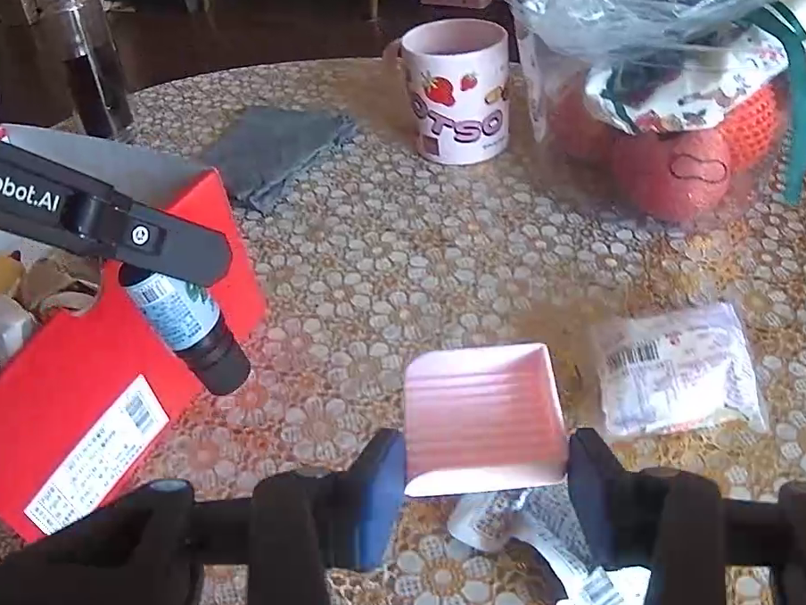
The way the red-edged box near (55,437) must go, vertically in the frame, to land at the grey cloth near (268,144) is up.
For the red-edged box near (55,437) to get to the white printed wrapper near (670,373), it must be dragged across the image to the right.
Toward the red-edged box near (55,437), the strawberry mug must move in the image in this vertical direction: down.
